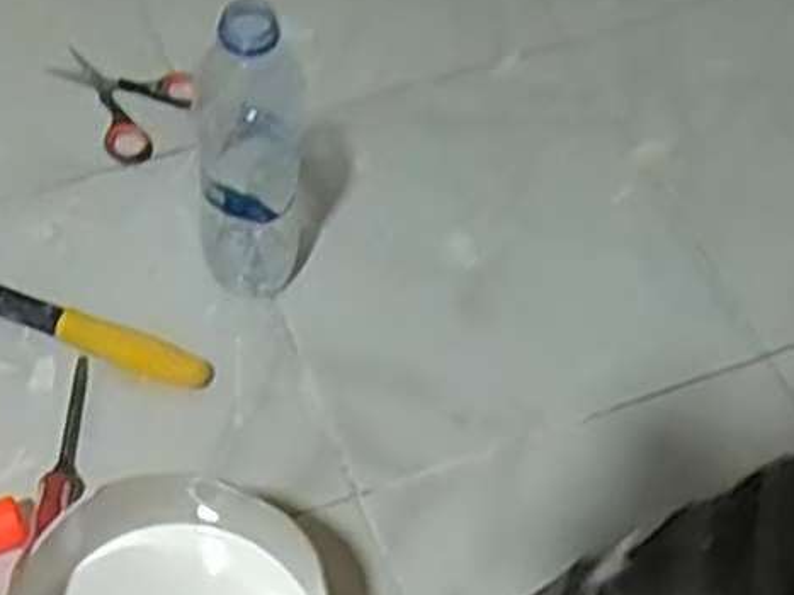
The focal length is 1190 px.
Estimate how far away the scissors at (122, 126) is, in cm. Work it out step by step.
Edge pixels: (53, 67), (146, 161)
Physical size parallel to the image plane ~ 9.9 cm
Size in the image = sqrt((146 - 53)**2 + (161 - 67)**2) = 132 px
Depth = focal length * physical size / size in the image = 1190 * 9.9 / 132 = 89.2 cm
